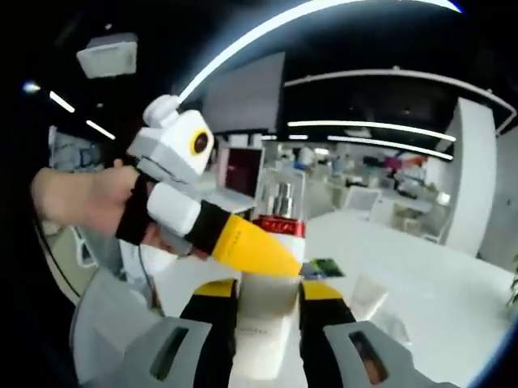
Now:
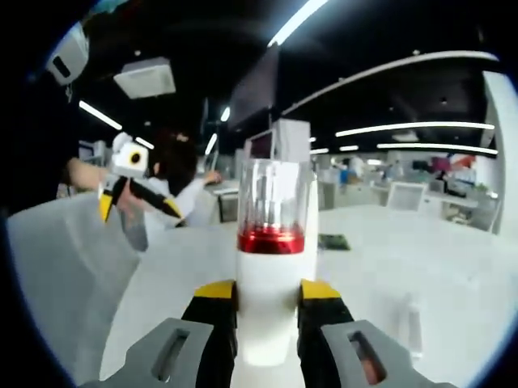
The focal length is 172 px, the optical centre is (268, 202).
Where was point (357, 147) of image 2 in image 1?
[306, 137]
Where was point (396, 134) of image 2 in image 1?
[349, 129]
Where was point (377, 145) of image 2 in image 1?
[327, 137]
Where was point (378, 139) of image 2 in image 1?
[329, 131]
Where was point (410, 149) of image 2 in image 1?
[361, 143]
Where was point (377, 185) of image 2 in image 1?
[330, 181]
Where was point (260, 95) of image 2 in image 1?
[255, 109]
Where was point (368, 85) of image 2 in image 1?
[333, 84]
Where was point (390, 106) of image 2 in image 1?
[350, 106]
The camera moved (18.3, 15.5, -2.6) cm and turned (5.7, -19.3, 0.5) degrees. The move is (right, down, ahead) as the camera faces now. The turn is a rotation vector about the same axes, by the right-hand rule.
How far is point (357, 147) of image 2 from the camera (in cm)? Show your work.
Match in image 1: (306, 137)
Lens distortion: too large to triangulate
Depth ≈ 465.3 cm
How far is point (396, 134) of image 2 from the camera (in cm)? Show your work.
Match in image 1: (349, 129)
Lens distortion: too large to triangulate
Depth ≈ 370.0 cm
